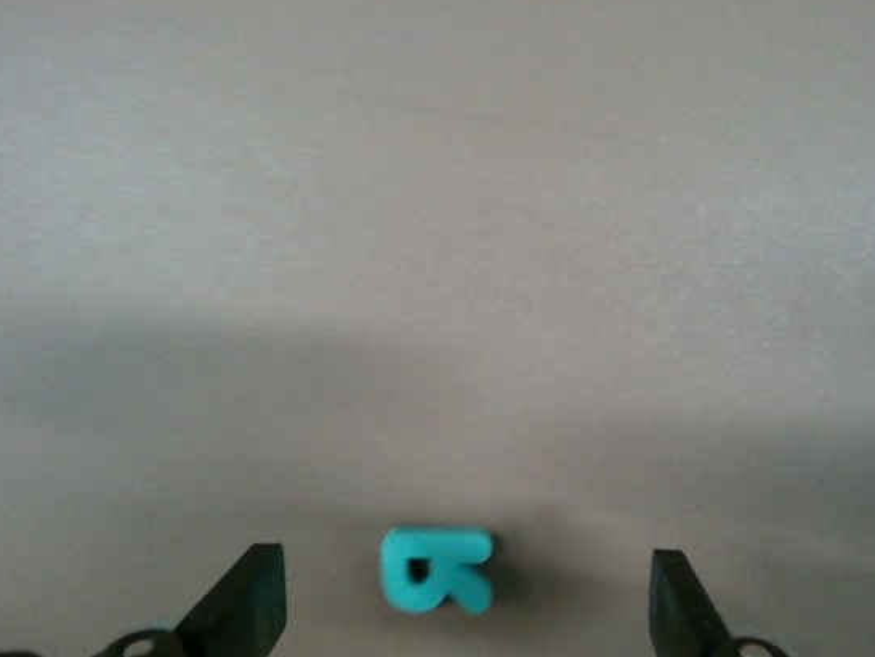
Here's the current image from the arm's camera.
the teal letter at [436, 572] lateral side vs the fingertips:
Left.
the teal letter at [436, 572] along-axis offset from the gripper tips:
27 mm.
